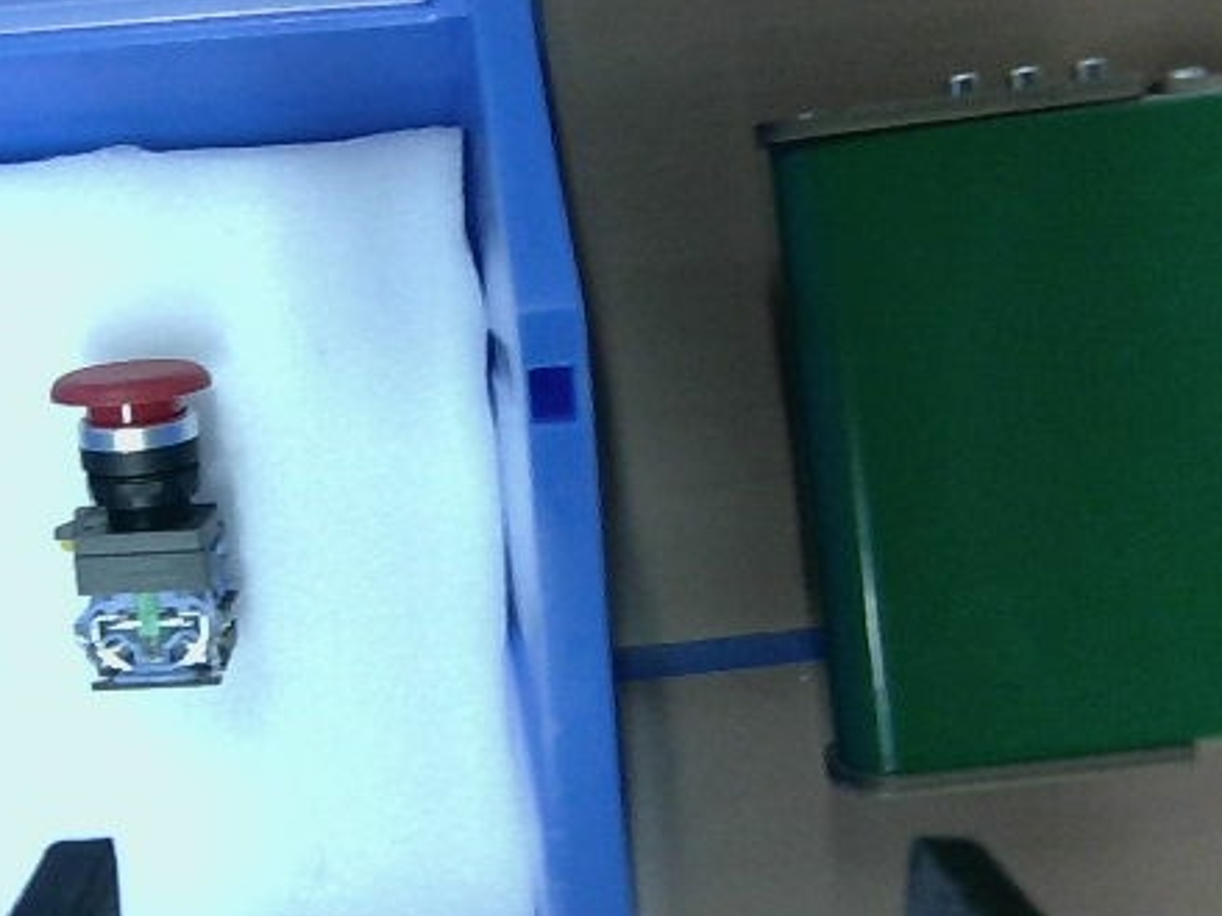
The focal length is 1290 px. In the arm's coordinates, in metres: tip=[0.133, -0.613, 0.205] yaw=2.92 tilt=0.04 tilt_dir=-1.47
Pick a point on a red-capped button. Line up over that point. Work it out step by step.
Red-capped button: pixel (135, 393)
Where the gripper would land: (486, 566)
Error right in the image ≈ -0.082 m
Error up in the image ≈ 0.049 m
Image right, in the arm's axes = (cos(yaw), sin(yaw)) = (cos(2.92), sin(2.92)) = (-0.976, 0.220)
Image up, in the arm's axes = (-sin(yaw), cos(yaw)) = (-0.220, -0.976)
Move = error right × image right + error up × image up = -0.082 × (-0.976, 0.220) + 0.049 × (-0.220, -0.976) = (0.069, -0.066) m
Target = tip + move = (0.133, -0.613) + (0.069, -0.066) = (0.202, -0.679) m
Distance to move = √(0.069² + (-0.066)²) = 0.095 m
Already lined up (within 0.02 m)? 0.095 ≥ 0.02, so no
